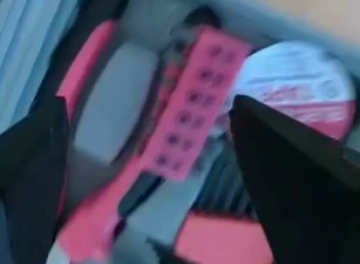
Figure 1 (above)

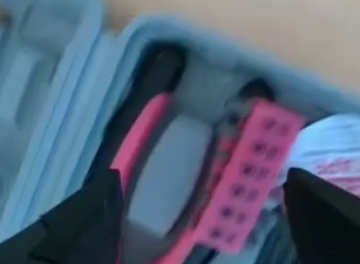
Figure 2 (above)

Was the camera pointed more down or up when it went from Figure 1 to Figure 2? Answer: up
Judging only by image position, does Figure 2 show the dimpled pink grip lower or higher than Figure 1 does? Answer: lower
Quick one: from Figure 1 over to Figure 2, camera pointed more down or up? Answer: up
